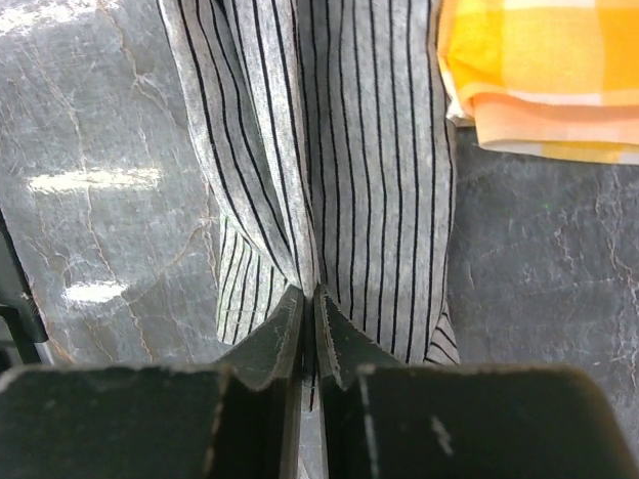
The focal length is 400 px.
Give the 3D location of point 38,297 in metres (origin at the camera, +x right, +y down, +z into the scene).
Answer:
(-0.177, 0.036, 0.247)

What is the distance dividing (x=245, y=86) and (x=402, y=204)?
6.8 cm

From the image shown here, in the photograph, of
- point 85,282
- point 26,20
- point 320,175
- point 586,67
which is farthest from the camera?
point 85,282

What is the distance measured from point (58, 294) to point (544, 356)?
26.5cm

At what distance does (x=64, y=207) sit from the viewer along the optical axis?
0.704 ft

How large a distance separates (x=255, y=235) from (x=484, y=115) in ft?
0.278

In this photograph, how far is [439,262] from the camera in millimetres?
150

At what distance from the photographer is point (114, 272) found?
0.221 m

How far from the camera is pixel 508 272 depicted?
16.0cm

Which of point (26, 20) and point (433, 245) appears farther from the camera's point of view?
point (26, 20)

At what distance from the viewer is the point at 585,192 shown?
0.468ft

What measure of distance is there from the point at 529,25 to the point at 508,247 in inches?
3.05

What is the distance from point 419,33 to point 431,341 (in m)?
0.111

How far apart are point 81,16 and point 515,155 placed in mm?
190

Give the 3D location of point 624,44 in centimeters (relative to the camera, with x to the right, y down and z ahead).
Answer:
(8.9, -5.7, 11.7)

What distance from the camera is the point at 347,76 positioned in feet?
0.441

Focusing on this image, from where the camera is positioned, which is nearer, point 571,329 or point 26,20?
point 571,329

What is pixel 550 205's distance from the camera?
147mm

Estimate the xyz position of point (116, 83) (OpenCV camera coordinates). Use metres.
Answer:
(-0.092, -0.071, 0.180)

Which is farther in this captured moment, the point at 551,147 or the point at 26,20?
the point at 26,20

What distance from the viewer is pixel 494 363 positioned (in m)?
0.176

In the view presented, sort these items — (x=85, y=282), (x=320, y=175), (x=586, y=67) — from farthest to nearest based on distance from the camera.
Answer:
(x=85, y=282) → (x=320, y=175) → (x=586, y=67)

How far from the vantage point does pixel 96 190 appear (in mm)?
205
